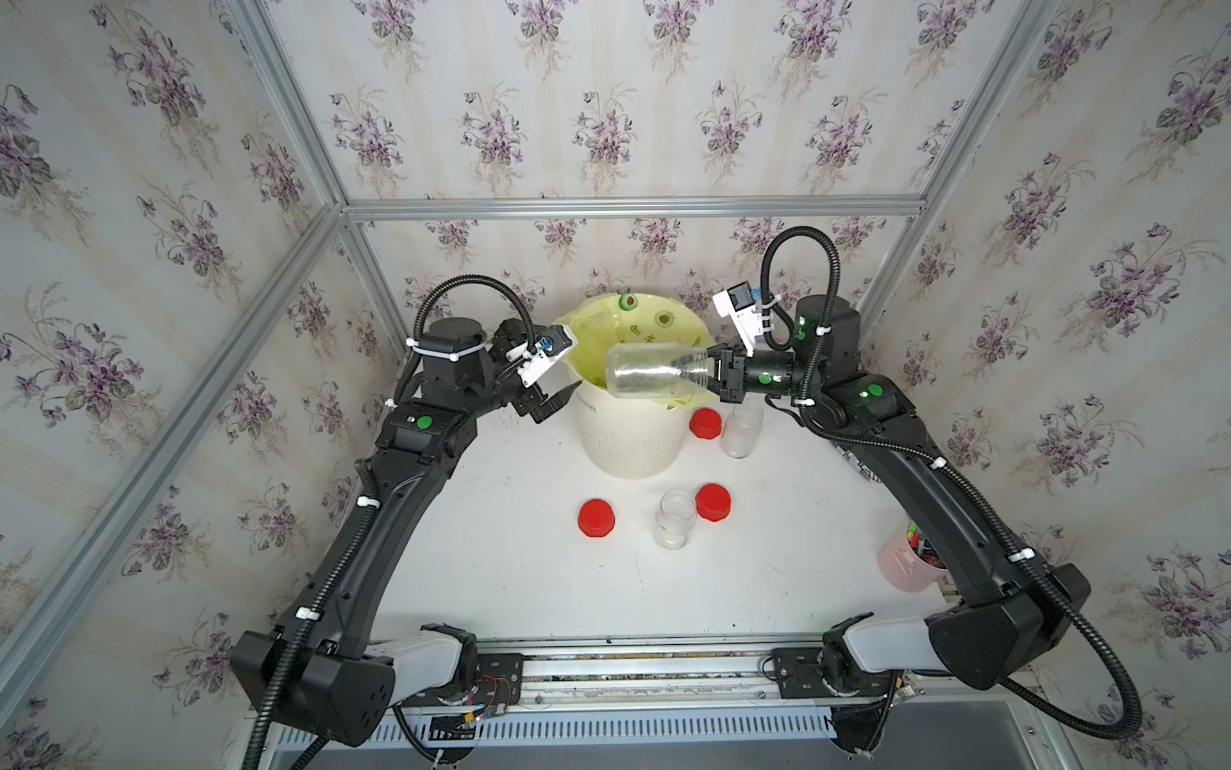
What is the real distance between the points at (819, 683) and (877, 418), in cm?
49.8
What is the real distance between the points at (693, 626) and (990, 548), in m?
0.506
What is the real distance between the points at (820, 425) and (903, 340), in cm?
72.5
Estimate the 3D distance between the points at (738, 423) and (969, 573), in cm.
52.0
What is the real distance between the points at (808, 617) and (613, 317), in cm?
64.2
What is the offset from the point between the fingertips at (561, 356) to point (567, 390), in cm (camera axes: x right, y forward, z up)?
1.6, -5.6, -5.1
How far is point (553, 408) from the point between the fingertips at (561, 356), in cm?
10.0
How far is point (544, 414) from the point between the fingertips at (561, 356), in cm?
10.1
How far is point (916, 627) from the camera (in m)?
0.516
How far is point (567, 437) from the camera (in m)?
1.028
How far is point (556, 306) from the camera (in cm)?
114.3
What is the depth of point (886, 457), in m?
0.479
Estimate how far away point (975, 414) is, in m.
0.887
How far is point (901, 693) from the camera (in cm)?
73.1
